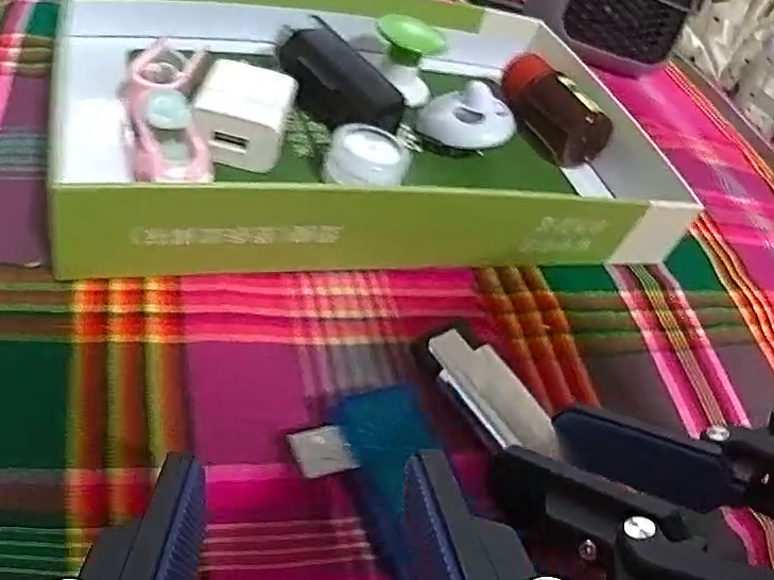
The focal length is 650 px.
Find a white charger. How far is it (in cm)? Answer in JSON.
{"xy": [239, 103], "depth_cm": 21.4}
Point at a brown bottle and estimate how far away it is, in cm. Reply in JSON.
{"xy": [546, 103], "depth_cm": 27.1}
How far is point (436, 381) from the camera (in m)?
0.18
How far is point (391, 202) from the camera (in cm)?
18.2
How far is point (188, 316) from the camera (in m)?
0.18
